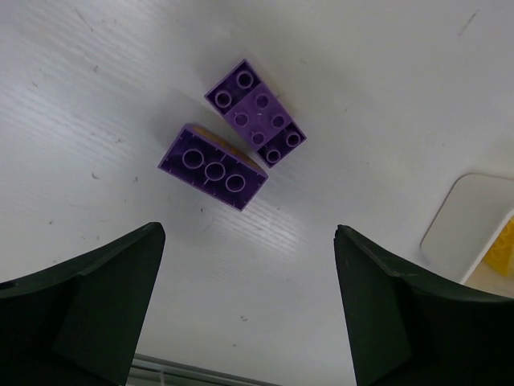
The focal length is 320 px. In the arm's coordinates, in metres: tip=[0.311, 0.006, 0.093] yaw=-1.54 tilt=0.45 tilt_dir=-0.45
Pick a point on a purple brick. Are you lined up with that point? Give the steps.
Purple brick: pixel (201, 158)
Spot straight below the gripper: (227, 176)
Error right in the picture ≈ -0.015 m
Error up in the picture ≈ 0.012 m
Picture right, in the arm's axes = (cos(yaw), sin(yaw)) = (cos(-1.54), sin(-1.54)) = (0.031, -1.000)
Picture up, in the arm's axes = (-sin(yaw), cos(yaw)) = (1.000, 0.031)
Move = error right × picture right + error up × picture up = -0.015 × (0.031, -1.000) + 0.012 × (1.000, 0.031) = (0.012, 0.015) m
Goal = tip + move = (0.311, 0.006) + (0.012, 0.015) = (0.323, 0.021) m
Distance to move = √(0.012² + 0.015²) = 0.019 m
Lined up (within 0.02 m)? 0.019 < 0.02, so yes
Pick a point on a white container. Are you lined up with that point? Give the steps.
White container: pixel (477, 209)
Spot straight below the gripper: (227, 176)
Error right in the picture ≈ 0.190 m
Error up in the picture ≈ -0.037 m
Picture right, in the arm's axes = (cos(yaw), sin(yaw)) = (cos(-1.54), sin(-1.54)) = (0.031, -1.000)
Picture up, in the arm's axes = (-sin(yaw), cos(yaw)) = (1.000, 0.031)
Move = error right × picture right + error up × picture up = 0.190 × (0.031, -1.000) + (-0.037) × (1.000, 0.031) = (-0.031, -0.191) m
Goal = tip + move = (0.311, 0.006) + (-0.031, -0.191) = (0.280, -0.185) m
Distance to move = √((-0.031)² + (-0.191)²) = 0.193 m
Lined up (within 0.02 m)? 0.193 ≥ 0.02, so no
